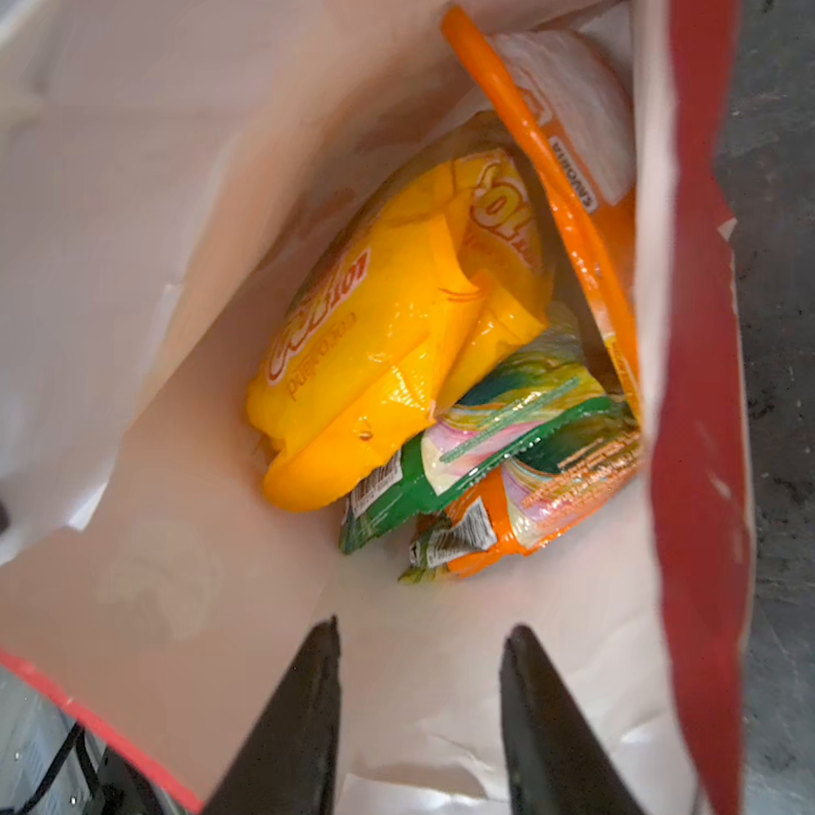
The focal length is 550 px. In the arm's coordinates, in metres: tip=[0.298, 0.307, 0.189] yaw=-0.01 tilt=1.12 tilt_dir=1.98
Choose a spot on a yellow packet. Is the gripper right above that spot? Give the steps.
Yellow packet: at (425, 291)
Where the gripper would land: (707, 647)
Gap right in the picture ≈ -0.020 m
Gap up in the picture ≈ 0.090 m
Picture right, in the arm's axes = (cos(yaw), sin(yaw)) = (cos(-0.01), sin(-0.01)) = (1.000, -0.010)
Picture up, in the arm's axes = (-sin(yaw), cos(yaw)) = (0.010, 1.000)
Move = gap right × picture right + gap up × picture up = -0.020 × (1.000, -0.010) + 0.090 × (0.010, 1.000) = (-0.019, 0.090) m
Target = tip + move = (0.298, 0.307) + (-0.019, 0.090) = (0.279, 0.397) m
Length of the move = √((-0.019)² + 0.090²) = 0.092 m
Lined up (within 0.02 m)? 0.092 ≥ 0.02, so no
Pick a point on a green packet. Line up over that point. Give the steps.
Green packet: at (540, 390)
Where the gripper would land: (707, 647)
Gap right in the picture ≈ -0.009 m
Gap up in the picture ≈ 0.072 m
Picture right, in the arm's axes = (cos(yaw), sin(yaw)) = (cos(-0.01), sin(-0.01)) = (1.000, -0.010)
Picture up, in the arm's axes = (-sin(yaw), cos(yaw)) = (0.010, 1.000)
Move = gap right × picture right + gap up × picture up = -0.009 × (1.000, -0.010) + 0.072 × (0.010, 1.000) = (-0.008, 0.072) m
Target = tip + move = (0.298, 0.307) + (-0.008, 0.072) = (0.290, 0.379) m
Length of the move = √((-0.008)² + 0.072²) = 0.072 m
Lined up before the move (within 0.02 m)? 0.072 ≥ 0.02, so no
